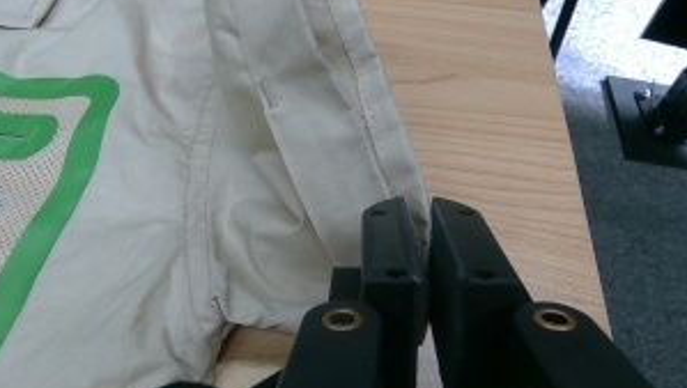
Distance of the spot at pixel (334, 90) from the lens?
13 cm

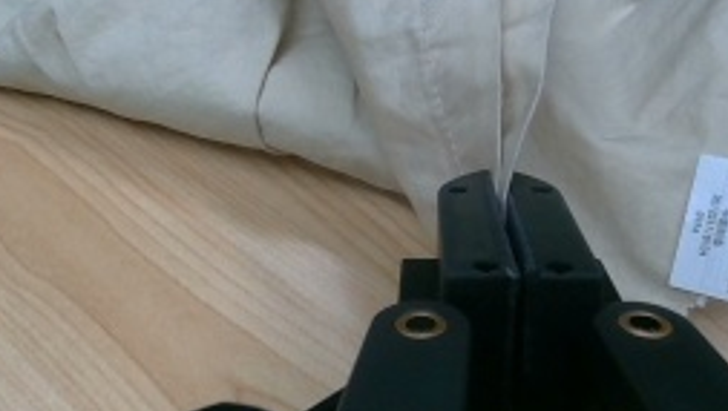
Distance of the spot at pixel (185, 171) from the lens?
19 cm

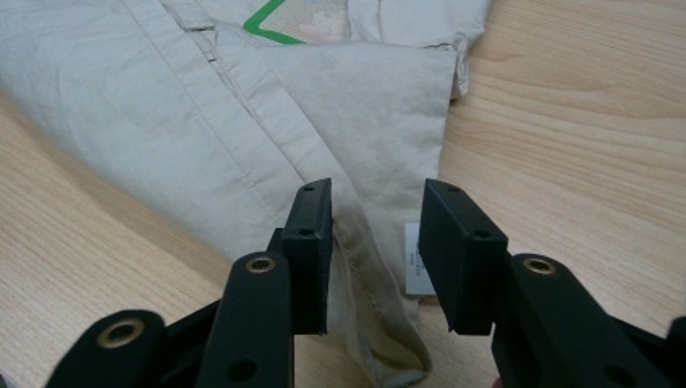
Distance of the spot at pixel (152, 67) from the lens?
14 cm

